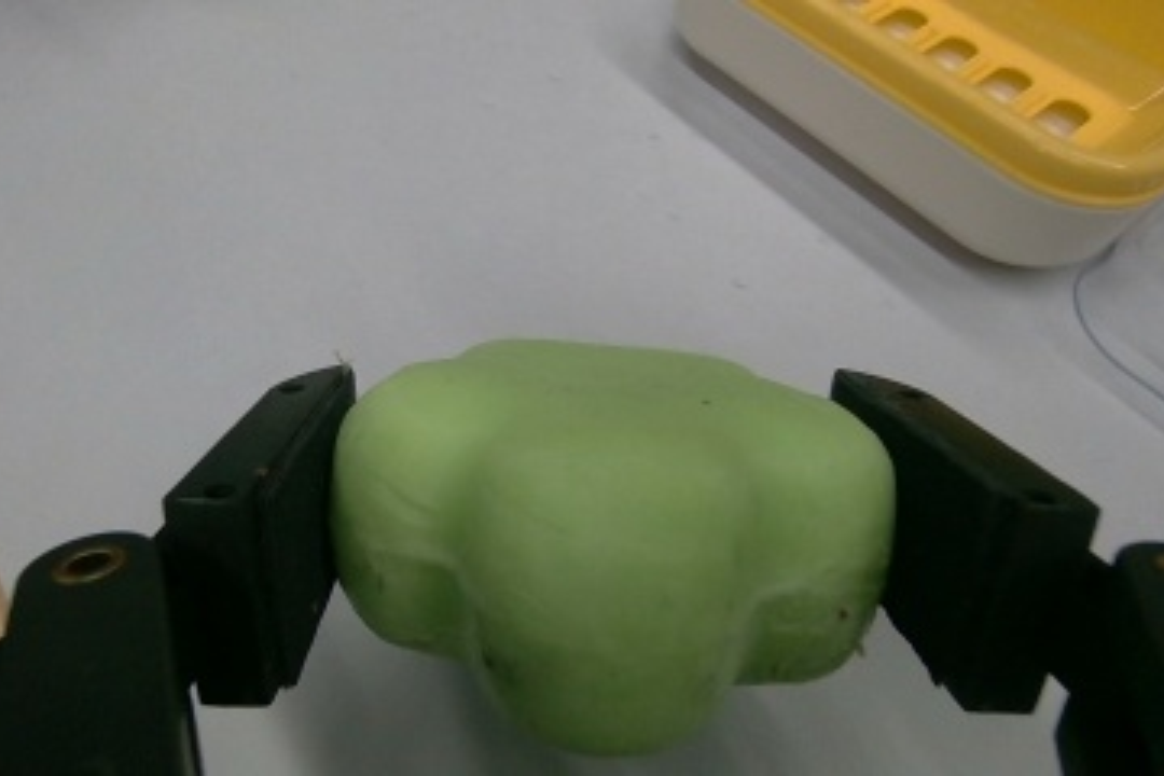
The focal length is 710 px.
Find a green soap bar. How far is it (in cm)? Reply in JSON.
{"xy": [612, 512], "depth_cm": 6.3}
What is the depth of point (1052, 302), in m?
0.166
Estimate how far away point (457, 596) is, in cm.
7.3
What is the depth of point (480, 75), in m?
0.206
